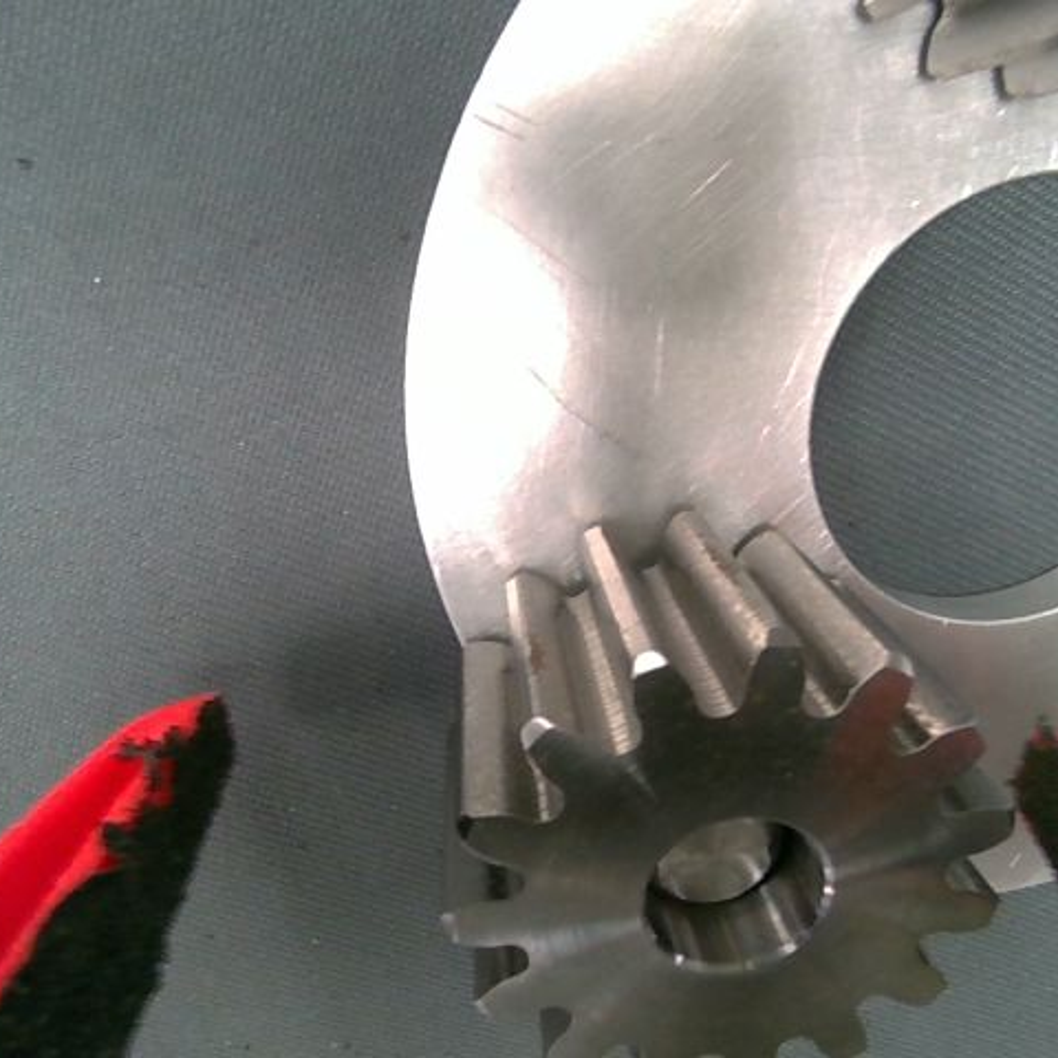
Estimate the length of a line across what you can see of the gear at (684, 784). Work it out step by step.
Real size: about 4.8 cm
Edges: (457, 784), (992, 784)
Size in the image = 992 - 457 = 535 px
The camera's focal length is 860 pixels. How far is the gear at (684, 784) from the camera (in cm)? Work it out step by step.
Distance = focal length * real size / size in the image = 860 * 4.8 / 535 = 7.7 cm
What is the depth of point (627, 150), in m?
0.08
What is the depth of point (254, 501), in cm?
10.0
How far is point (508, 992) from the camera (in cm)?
7.7
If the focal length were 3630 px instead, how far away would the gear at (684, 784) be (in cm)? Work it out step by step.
Distance = focal length * real size / size in the image = 3630 * 4.8 / 535 = 32.6 cm
